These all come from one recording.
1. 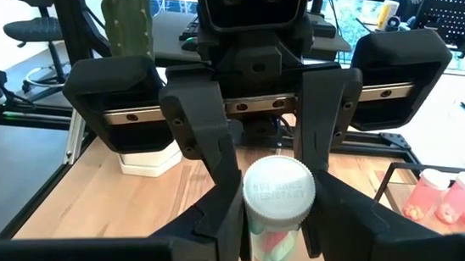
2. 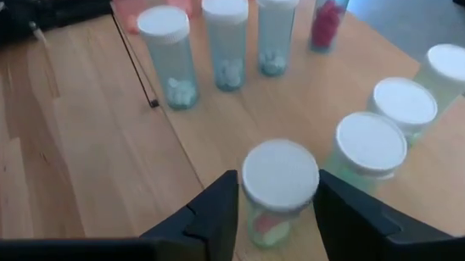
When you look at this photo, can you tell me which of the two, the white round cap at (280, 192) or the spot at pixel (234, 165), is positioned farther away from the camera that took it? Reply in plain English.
Probably the spot at pixel (234, 165).

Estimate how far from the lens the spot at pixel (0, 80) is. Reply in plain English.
43.1 cm from the camera.

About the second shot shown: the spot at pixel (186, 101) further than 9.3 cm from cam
yes

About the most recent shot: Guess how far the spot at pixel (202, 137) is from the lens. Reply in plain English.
Looks like 17.8 cm.

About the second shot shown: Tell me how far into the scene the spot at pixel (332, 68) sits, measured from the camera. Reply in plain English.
Close to 21.5 cm.

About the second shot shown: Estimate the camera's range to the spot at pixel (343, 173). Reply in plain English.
I'd say 10.2 cm.

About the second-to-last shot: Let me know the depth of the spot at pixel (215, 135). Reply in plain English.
Looks like 13.1 cm.

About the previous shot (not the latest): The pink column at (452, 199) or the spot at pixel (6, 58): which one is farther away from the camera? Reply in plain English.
The spot at pixel (6, 58) is further.

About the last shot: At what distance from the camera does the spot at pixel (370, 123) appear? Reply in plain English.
Looks like 10.3 cm.

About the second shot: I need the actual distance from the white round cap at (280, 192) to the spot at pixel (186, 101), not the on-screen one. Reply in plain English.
Roughly 11.8 cm.

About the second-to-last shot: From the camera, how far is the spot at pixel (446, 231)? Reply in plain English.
I'd estimate 29.3 cm.

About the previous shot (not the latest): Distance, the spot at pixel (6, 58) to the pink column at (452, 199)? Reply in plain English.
About 337.5 cm.

